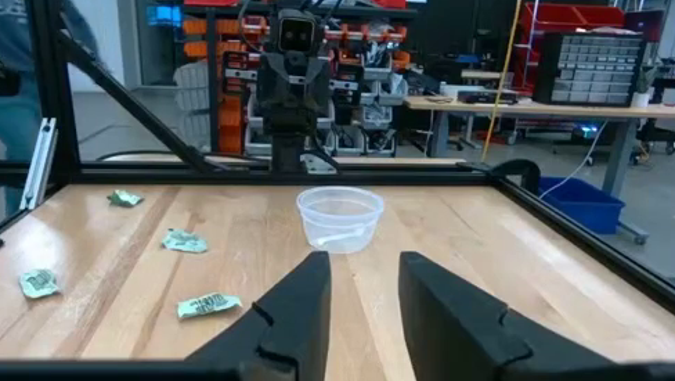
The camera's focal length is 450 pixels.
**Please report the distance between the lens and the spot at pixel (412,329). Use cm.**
approx. 9 cm

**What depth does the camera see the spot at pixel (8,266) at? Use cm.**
approx. 45 cm

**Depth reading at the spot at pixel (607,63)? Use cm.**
approx. 244 cm

